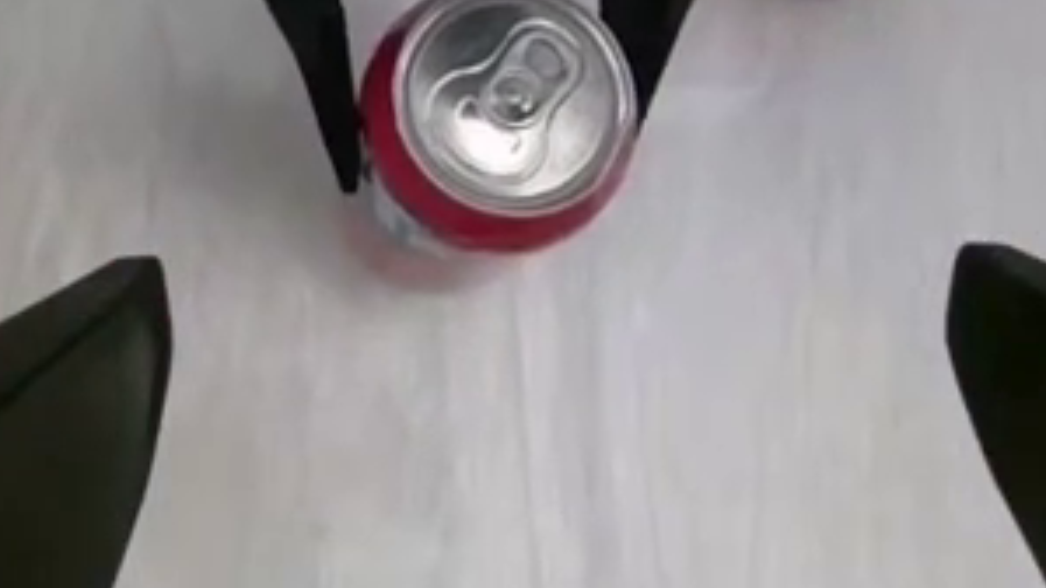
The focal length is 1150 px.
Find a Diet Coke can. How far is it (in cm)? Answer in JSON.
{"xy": [502, 85], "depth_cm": 26.0}
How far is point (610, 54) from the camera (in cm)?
26.6
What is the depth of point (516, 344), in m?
0.36
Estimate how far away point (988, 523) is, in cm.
37.6
